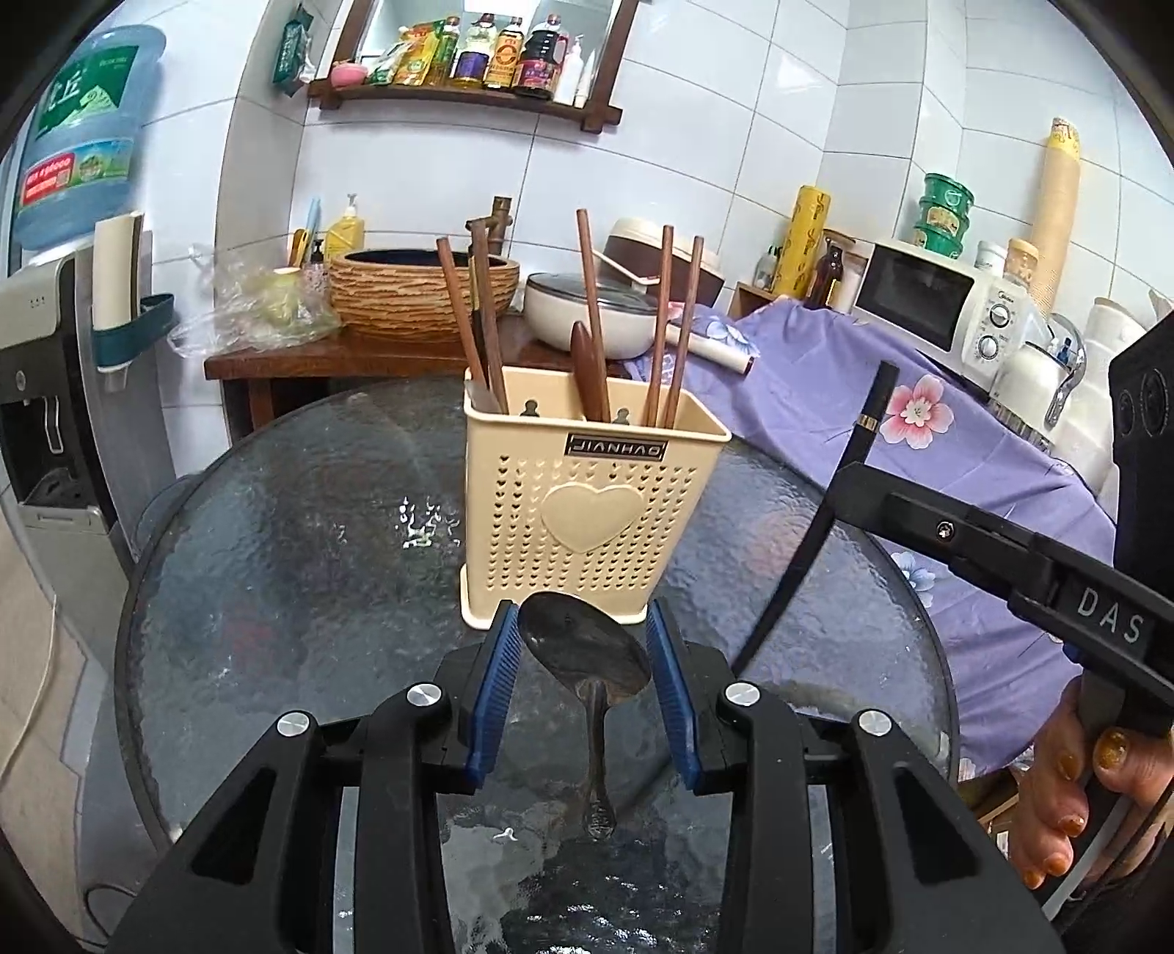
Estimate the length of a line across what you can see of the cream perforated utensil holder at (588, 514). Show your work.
Real size ≈ 13.1 cm
Edges: (466, 497), (697, 502)
Size in pixels = √((697 − 466)² + (502 − 497)²) = 231 px
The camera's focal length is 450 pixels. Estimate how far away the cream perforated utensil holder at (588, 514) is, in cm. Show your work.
Distance from the camera = focal length × real size ÷ size in pixels = 450 × 13.1 ÷ 231 = 25.5 cm
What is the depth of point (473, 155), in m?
0.845
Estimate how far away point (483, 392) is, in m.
0.228
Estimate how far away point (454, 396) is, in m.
0.580
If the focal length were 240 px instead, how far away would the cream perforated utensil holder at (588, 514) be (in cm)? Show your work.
Distance from the camera = focal length × real size ÷ size in pixels = 240 × 13.1 ÷ 231 = 13.6 cm
